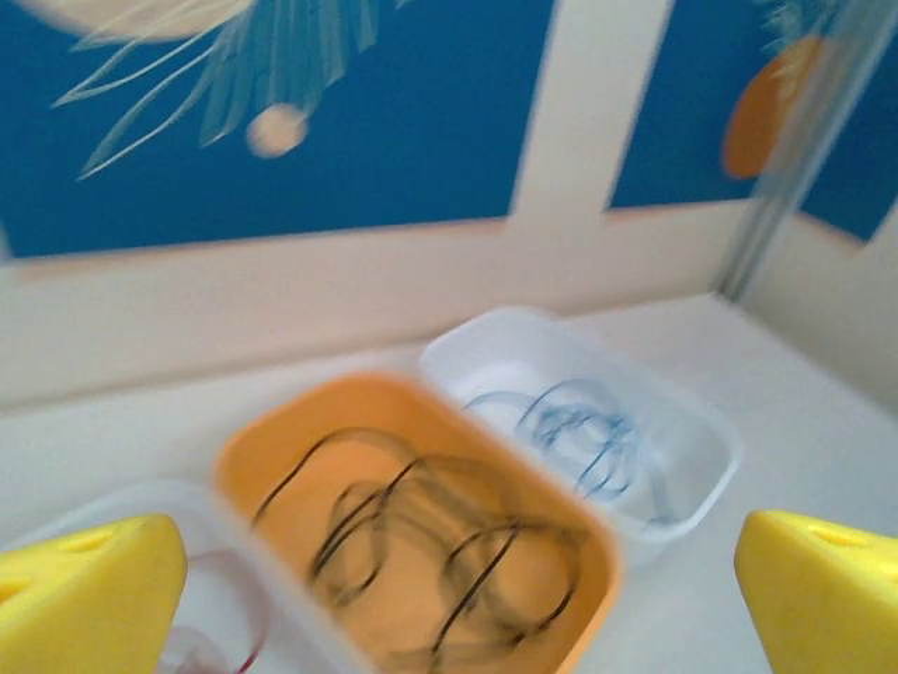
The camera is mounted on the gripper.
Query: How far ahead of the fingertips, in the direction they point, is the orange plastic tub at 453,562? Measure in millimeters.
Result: Approx. 202 mm.
